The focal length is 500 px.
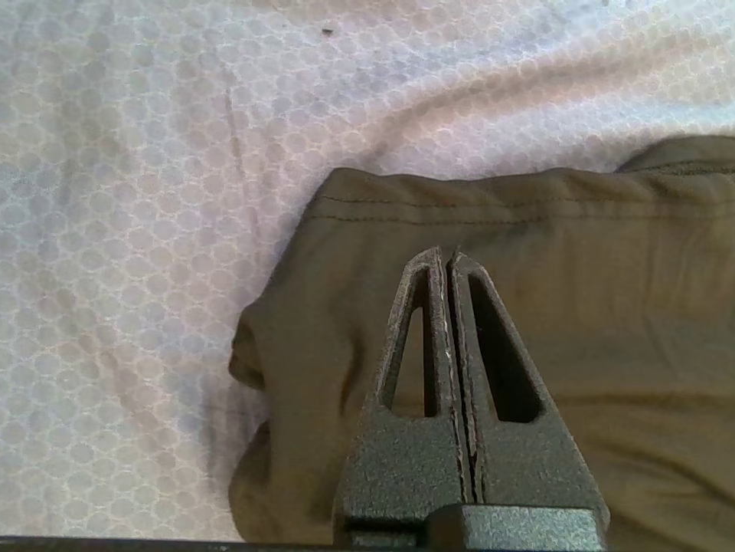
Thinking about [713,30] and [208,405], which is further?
[713,30]

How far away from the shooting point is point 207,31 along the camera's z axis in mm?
175

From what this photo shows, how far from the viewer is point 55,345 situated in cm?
17.6

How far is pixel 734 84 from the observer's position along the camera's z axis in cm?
24.4

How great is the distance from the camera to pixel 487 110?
0.20 m

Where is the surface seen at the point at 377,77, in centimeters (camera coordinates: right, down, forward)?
(0.4, -7.5, 19.0)

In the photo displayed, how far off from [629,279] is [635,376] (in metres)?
0.04

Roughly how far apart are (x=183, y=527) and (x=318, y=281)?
10.1cm

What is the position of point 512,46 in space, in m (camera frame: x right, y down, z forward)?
(0.061, -0.096, 0.207)

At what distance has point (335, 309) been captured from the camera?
0.18m

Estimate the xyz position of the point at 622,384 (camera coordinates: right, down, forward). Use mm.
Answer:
(110, 47, 207)

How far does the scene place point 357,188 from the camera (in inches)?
7.31

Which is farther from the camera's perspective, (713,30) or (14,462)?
(713,30)

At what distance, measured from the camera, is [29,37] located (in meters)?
0.19

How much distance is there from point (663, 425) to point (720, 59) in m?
0.18

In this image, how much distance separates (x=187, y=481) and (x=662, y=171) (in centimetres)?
23.4

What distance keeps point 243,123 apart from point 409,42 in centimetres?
7.1

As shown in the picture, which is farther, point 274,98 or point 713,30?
point 713,30

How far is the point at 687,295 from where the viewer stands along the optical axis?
220 millimetres

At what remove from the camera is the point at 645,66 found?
226 mm

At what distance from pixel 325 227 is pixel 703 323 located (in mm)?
182
